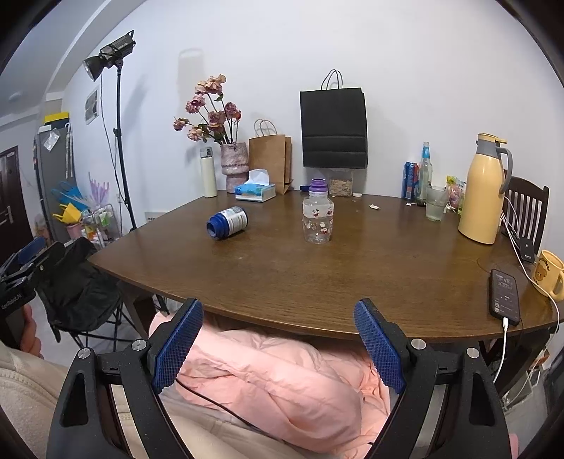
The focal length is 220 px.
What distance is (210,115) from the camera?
0.771 m

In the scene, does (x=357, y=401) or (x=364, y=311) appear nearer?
(x=364, y=311)

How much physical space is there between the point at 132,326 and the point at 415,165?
5.809 feet

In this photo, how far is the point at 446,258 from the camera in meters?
0.370

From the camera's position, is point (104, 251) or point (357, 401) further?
point (104, 251)

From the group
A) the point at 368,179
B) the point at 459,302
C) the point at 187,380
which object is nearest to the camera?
the point at 459,302

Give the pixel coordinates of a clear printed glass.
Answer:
(317,221)

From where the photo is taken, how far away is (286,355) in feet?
0.934

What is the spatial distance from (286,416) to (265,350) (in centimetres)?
11.0

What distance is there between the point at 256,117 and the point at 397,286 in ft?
3.103

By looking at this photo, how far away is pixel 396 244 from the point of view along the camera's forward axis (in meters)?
0.449

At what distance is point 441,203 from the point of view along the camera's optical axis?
0.547 metres

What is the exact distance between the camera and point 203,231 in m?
0.581

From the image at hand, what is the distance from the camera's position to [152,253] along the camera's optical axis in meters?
0.472

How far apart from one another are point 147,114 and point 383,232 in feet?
5.063

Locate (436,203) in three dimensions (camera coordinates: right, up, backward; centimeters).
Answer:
(50.7, 11.8, -55.5)

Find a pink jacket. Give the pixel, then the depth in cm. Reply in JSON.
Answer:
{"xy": [282, 381], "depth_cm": 24.2}

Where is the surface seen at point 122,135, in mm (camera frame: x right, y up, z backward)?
(-1230, 821, -1228)

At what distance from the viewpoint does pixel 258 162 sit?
3.107 ft
